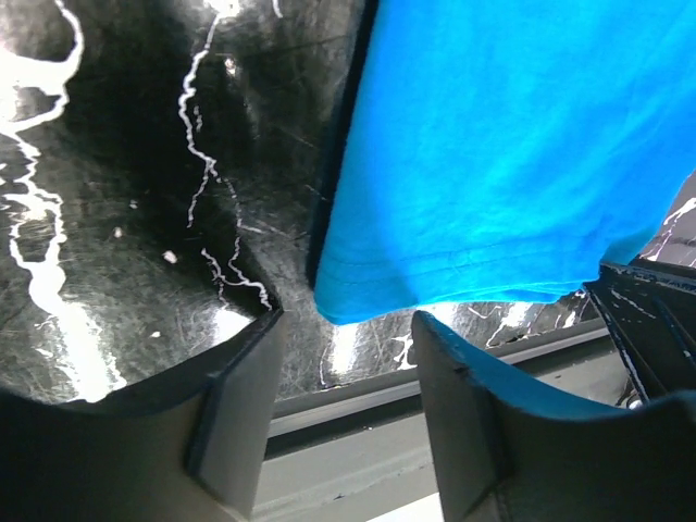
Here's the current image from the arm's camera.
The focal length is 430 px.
the point at (301, 437) compared to the point at (198, 197), nearer: The point at (198, 197)
closer to viewer the point at (284, 243) vs the point at (624, 224): The point at (284, 243)
the point at (25, 143) depth value: 0.089 m
measured distance the point at (284, 243) to the point at (301, 437): 0.121 m
